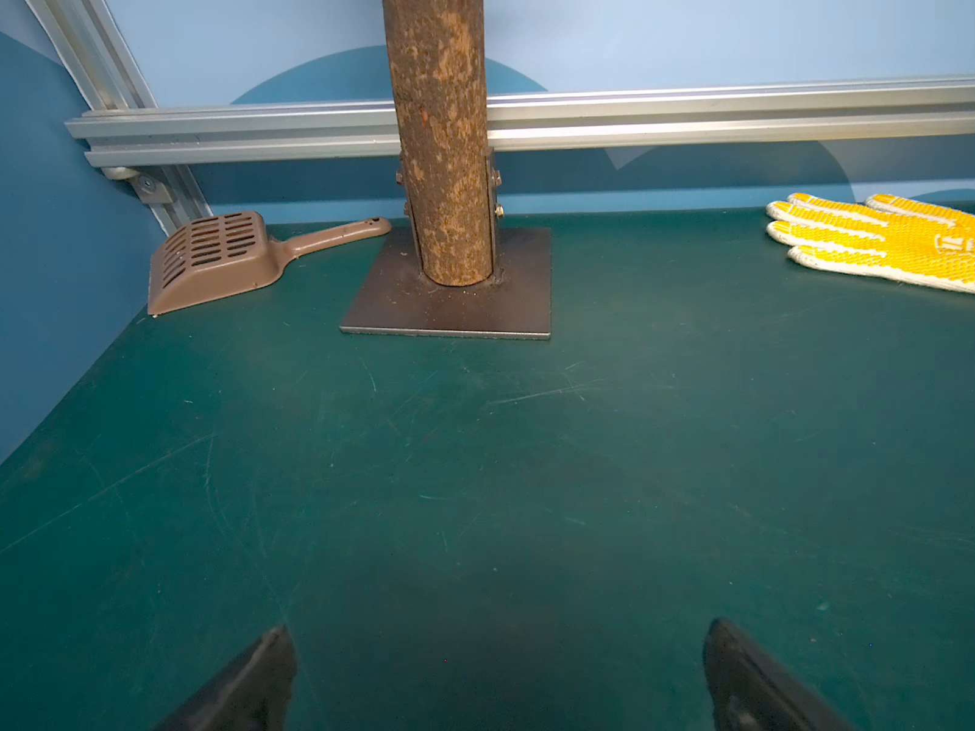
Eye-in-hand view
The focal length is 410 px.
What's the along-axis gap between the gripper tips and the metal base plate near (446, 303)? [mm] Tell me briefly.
217 millimeters or so.

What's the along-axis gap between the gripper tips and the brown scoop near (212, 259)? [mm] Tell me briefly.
256 millimeters or so.

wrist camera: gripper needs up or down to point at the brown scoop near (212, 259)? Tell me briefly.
Needs to go up.

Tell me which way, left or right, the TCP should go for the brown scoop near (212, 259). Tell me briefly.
Easy: left.

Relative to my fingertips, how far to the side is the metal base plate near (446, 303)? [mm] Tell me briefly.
Close to 37 millimeters to the left.

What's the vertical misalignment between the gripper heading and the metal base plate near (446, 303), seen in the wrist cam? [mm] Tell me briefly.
Moving 6 millimeters up aligns it.

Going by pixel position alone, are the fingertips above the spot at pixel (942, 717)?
Yes.

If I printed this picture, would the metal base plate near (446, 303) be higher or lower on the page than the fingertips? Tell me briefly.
In the picture, the metal base plate near (446, 303) appears higher than the fingertips.

